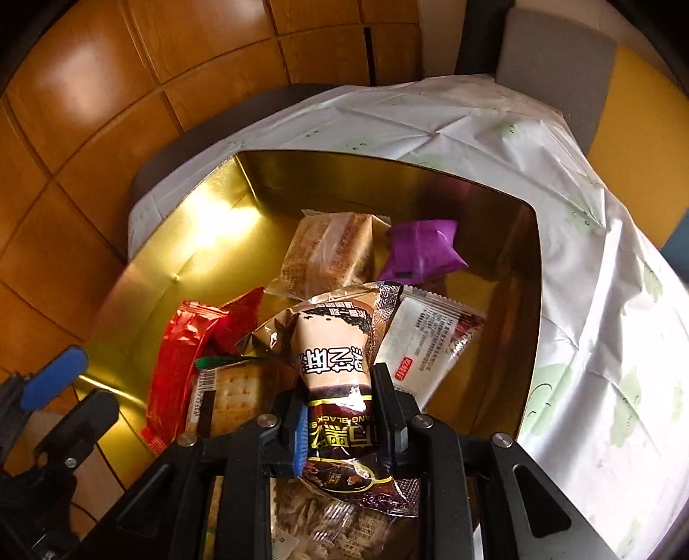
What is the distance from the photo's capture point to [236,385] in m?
0.117

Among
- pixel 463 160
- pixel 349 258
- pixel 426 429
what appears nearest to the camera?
pixel 426 429

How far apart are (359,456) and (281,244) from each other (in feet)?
0.581

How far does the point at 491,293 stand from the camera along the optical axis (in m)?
0.164

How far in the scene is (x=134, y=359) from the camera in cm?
18.1

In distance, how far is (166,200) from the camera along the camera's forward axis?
12.10 inches

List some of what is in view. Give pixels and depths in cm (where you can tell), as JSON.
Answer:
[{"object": "flat red foil packet", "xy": [172, 366], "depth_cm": 13.9}, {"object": "creased white plastic cloth", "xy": [581, 301]}]

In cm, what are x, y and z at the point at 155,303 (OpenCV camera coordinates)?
(-17.6, 0.3, 20.4)

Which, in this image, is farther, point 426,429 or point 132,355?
point 132,355

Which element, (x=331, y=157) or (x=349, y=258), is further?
(x=331, y=157)

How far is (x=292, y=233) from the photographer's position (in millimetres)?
219

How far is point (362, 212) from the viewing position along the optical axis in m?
0.220

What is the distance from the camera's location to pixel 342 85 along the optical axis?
46.4 centimetres

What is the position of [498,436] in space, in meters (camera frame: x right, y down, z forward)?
(0.049, 0.043, 0.065)

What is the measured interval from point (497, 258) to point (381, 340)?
121mm

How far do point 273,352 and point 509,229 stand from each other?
175mm

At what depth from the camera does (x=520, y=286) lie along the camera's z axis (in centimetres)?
14.4

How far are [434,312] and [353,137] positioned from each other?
283 mm
